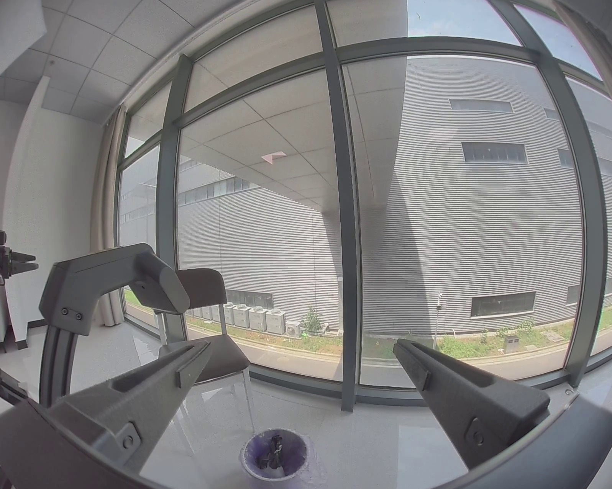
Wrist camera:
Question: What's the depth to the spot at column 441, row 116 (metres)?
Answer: About 0.799 m.

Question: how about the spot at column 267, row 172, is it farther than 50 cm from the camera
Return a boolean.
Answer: True

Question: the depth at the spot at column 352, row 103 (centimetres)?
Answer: About 94.3 cm.

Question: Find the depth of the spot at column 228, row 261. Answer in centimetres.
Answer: About 128.5 cm.

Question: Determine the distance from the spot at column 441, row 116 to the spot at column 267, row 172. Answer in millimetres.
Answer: About 1025 mm.

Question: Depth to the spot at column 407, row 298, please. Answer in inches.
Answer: About 35.5 in.

